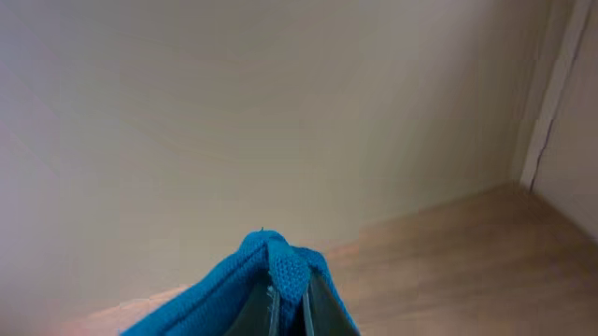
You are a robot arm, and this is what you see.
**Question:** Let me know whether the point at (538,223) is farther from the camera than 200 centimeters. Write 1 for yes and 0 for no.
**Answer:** 0

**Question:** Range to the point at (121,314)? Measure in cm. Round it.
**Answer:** 82 centimeters

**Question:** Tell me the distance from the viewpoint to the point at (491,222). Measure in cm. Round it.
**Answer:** 70 centimeters

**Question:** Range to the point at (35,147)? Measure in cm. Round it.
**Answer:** 53 centimeters

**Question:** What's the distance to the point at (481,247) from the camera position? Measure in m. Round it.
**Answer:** 0.66 meters

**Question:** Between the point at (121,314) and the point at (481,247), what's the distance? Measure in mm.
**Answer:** 927 millimeters

